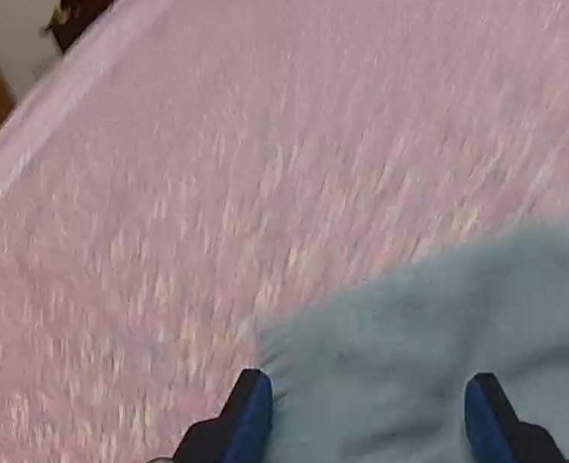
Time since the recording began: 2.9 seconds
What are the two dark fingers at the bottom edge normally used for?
Gripping and holding things

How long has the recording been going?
The recording has been going for 2.9 seconds.

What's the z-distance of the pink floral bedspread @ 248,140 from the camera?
around 28.3 cm

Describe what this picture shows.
A blurry close view shows a grey-blue cloth lying on a pink patterned fabric surface, with two black and blue gripper fingers at the bottom.

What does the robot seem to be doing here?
It seems to be handling a piece of grey-blue cloth.

